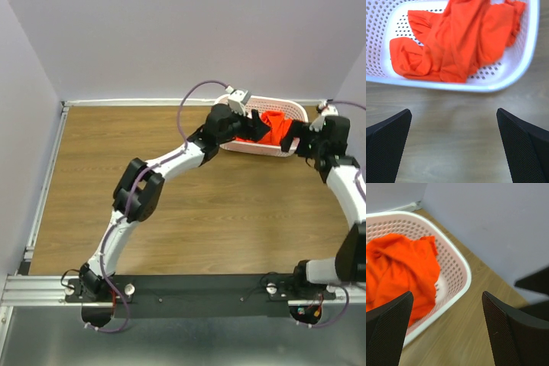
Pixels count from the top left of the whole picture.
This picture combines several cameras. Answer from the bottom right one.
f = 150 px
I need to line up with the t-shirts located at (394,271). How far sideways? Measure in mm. left: 101 mm
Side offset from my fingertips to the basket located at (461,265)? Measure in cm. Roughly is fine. right: 3 cm
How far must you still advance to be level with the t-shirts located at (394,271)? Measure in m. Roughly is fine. 0.10 m
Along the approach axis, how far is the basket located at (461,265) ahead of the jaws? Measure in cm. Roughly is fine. 17 cm
